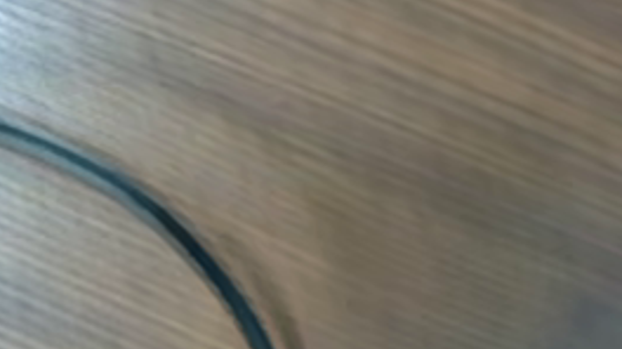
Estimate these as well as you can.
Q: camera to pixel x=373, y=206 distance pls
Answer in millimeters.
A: 144 mm.
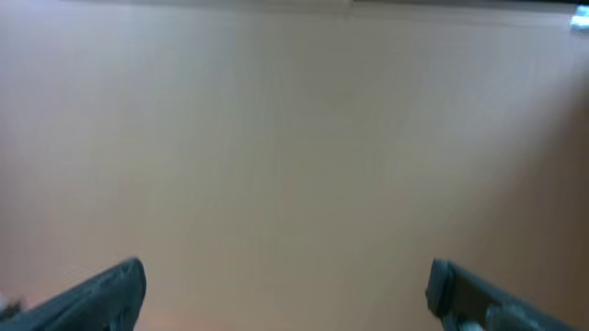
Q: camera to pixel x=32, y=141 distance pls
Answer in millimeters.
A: 757 mm.
